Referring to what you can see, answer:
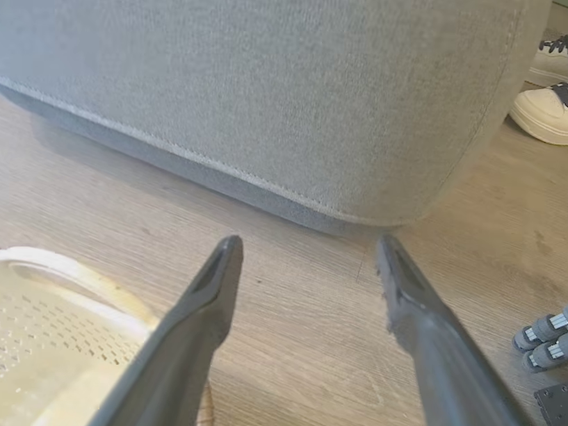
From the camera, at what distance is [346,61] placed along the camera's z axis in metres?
0.199

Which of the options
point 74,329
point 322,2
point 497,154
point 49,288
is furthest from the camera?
point 497,154

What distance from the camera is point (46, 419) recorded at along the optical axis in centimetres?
29.2

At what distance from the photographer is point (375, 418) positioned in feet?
1.038

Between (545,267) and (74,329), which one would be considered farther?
(545,267)

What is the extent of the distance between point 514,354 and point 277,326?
0.886 ft

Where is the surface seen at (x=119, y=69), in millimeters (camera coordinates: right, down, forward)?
(-130, -114, 279)

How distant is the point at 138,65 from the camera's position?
0.267 metres

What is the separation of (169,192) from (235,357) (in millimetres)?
217

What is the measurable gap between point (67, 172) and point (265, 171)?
294mm

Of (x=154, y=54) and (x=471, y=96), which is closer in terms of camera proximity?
(x=471, y=96)

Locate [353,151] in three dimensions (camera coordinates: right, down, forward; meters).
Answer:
(0.050, -0.045, 0.244)

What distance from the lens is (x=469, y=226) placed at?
46.2 centimetres

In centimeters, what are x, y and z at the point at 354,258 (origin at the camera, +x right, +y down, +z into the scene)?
(8.7, 5.6, 41.4)

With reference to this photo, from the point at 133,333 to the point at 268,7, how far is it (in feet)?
0.700

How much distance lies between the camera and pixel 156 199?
43.7cm

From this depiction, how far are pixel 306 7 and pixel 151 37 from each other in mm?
119

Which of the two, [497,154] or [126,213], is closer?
[126,213]

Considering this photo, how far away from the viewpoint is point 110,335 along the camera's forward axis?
24.9cm

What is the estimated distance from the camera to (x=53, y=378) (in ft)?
1.013

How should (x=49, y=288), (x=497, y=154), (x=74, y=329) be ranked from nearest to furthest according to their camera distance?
(x=49, y=288) → (x=74, y=329) → (x=497, y=154)

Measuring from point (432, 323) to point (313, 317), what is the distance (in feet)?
1.025

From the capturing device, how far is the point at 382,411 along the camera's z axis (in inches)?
12.60
